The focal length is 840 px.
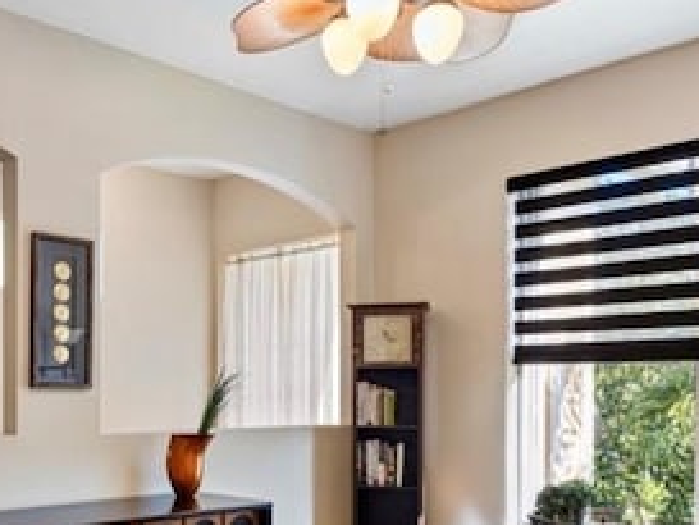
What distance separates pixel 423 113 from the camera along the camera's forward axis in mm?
4987

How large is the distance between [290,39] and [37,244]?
135 cm

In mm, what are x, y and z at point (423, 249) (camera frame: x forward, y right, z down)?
(4995, 392, -53)

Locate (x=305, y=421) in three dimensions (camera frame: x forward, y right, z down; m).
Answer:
(5.51, -0.30, 1.06)

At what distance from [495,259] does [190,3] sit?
212 cm

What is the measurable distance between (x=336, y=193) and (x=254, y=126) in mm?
693

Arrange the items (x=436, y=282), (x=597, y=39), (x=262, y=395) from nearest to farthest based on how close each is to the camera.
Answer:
(x=597, y=39), (x=436, y=282), (x=262, y=395)

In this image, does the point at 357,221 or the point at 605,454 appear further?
the point at 357,221

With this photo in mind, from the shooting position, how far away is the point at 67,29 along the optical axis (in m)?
3.61

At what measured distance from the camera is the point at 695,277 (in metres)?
4.09

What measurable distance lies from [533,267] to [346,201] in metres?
1.12

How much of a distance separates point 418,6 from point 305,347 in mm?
3209

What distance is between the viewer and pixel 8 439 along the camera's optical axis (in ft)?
10.4

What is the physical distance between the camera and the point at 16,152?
3349 mm

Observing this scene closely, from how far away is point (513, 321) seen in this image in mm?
4594

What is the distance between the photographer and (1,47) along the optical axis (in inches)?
133

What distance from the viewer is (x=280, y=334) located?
227 inches

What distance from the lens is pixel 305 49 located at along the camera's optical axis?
4001mm

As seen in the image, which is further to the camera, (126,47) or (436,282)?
(436,282)

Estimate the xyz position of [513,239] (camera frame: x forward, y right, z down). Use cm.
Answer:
(467, 82, -10)

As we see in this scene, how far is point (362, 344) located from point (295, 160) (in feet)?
3.53

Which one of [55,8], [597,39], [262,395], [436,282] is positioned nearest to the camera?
[55,8]

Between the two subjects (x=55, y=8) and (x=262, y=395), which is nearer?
(x=55, y=8)
